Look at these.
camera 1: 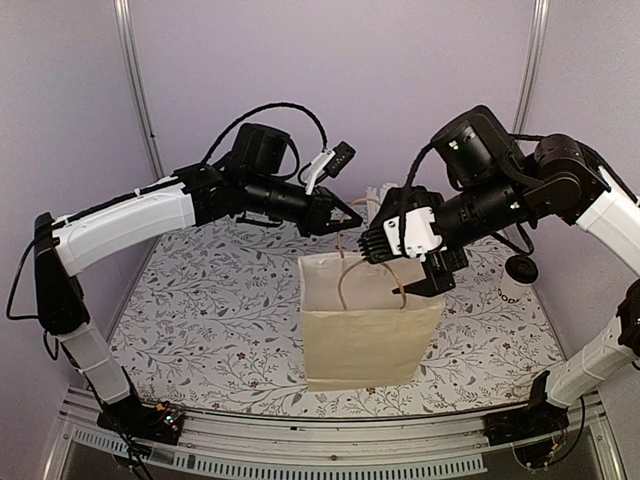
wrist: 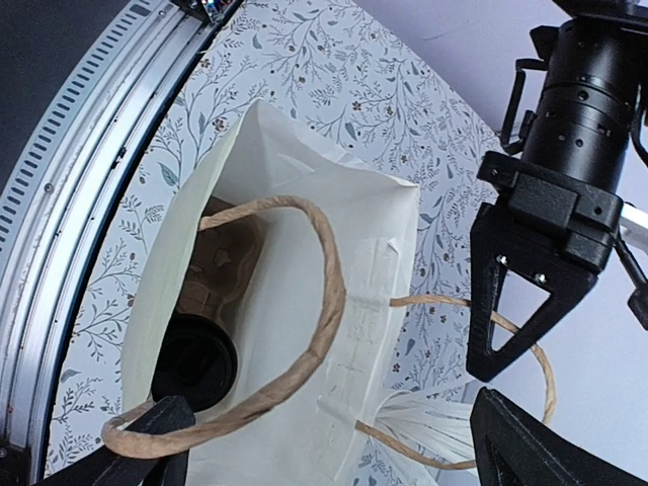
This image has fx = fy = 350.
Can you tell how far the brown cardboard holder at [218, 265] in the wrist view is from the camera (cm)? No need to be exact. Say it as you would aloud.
thirty-six centimetres

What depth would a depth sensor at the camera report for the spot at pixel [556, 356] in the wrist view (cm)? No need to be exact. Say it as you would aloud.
fifty-four centimetres

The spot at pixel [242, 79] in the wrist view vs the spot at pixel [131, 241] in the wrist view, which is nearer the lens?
the spot at pixel [131, 241] in the wrist view

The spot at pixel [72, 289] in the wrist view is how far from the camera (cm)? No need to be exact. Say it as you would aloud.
thirty centimetres

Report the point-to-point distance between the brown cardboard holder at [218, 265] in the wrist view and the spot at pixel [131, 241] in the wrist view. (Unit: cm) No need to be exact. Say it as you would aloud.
eleven centimetres

